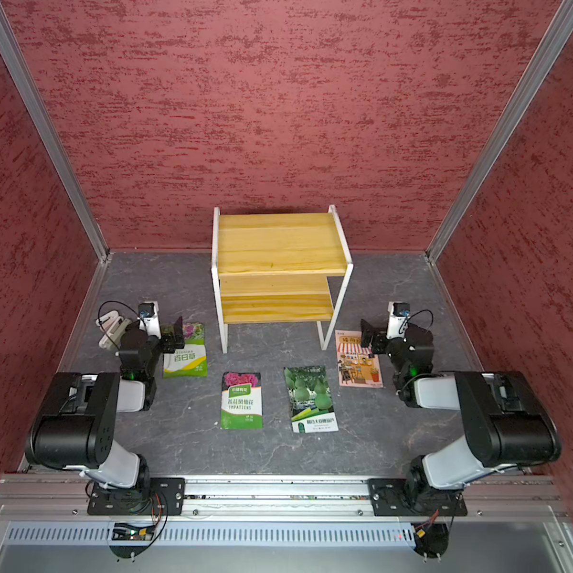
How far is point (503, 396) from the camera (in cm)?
53.0
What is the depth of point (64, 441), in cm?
44.9
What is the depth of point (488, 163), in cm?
97.7
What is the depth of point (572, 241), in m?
0.73
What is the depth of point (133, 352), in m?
0.70
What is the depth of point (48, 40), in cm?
76.8
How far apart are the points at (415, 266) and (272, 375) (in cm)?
65.4
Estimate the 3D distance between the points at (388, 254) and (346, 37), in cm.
70.8
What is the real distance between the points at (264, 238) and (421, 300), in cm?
63.4
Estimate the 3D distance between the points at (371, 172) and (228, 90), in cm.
47.0
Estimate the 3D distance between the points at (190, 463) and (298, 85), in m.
0.93
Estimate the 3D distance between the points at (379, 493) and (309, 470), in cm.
15.5
